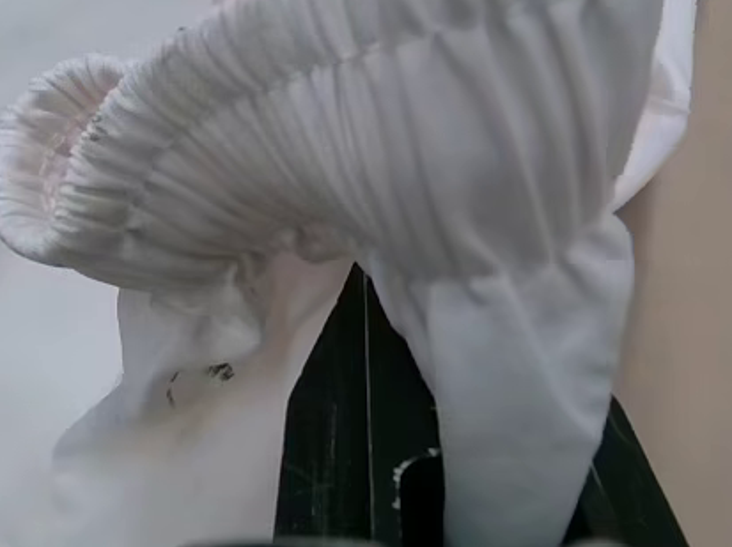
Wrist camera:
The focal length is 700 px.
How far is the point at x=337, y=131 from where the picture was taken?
Roughly 6.2 centimeters.
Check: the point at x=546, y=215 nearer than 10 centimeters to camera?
yes
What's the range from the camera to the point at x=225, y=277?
Looks like 8.5 centimeters.
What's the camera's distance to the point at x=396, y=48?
Estimated at 6.3 centimeters.
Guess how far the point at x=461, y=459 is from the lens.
The camera is 6.0 centimeters from the point at x=461, y=459.
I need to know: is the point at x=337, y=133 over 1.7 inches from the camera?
yes
